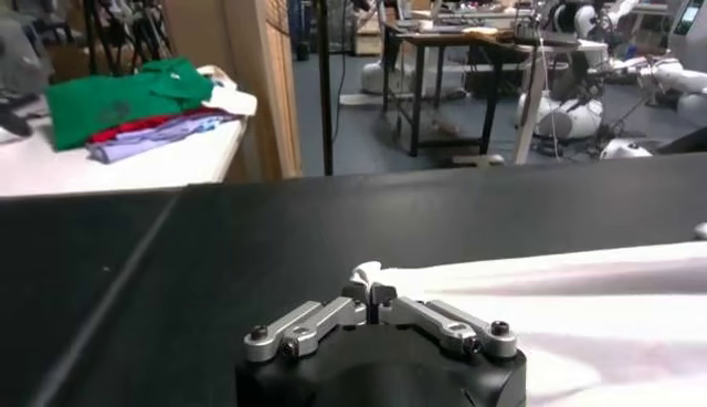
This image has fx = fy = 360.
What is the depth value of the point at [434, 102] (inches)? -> About 134.7 inches.
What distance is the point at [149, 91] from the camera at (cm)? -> Roughly 67.7 centimetres from the viewpoint.
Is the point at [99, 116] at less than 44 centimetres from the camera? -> no
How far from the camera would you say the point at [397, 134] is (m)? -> The point at [397, 134] sits about 2.795 metres away.
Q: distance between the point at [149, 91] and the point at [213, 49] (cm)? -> Straight line: 67.3 centimetres.
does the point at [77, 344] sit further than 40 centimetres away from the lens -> no
